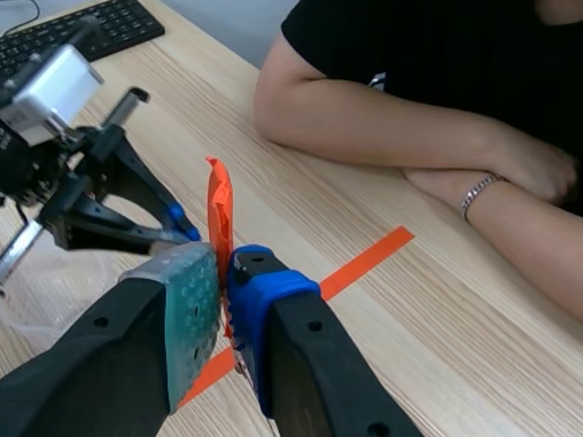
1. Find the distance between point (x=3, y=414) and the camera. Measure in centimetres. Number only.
6.3
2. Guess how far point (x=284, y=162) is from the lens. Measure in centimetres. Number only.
61.9
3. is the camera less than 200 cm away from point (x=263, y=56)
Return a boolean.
true
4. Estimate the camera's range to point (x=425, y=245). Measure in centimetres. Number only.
53.9
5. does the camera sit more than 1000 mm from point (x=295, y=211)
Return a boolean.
false
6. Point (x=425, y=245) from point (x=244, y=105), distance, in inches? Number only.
11.9
